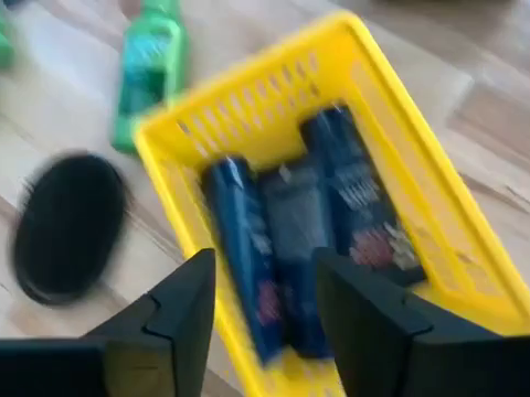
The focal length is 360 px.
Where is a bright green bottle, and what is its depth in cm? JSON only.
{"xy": [156, 33], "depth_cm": 20.6}
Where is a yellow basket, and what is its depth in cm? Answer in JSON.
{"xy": [240, 116], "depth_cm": 18.2}
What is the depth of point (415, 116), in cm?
14.4
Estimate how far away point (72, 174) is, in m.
0.226
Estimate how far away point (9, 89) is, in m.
0.246
